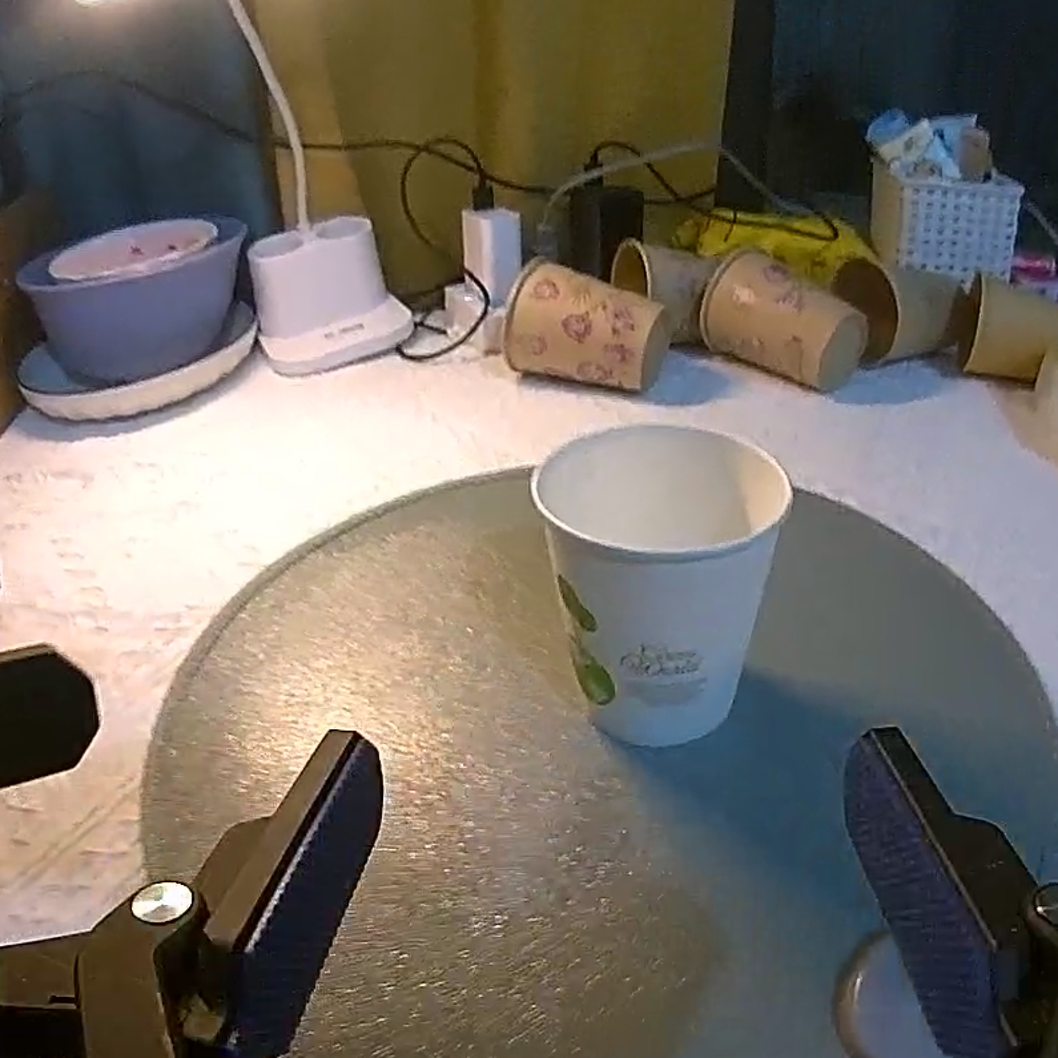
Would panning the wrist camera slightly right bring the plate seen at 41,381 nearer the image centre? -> no
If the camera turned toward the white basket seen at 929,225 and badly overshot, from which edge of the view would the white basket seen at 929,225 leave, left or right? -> left
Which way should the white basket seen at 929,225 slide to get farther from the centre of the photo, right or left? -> right
